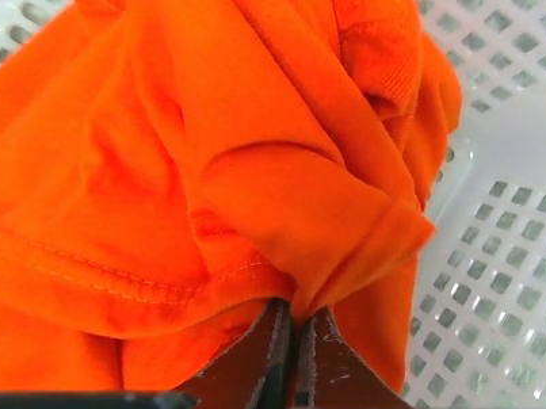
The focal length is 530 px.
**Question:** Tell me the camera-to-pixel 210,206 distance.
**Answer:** 13.0 centimetres.

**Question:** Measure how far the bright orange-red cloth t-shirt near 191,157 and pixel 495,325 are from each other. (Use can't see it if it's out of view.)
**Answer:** 11.0 centimetres.

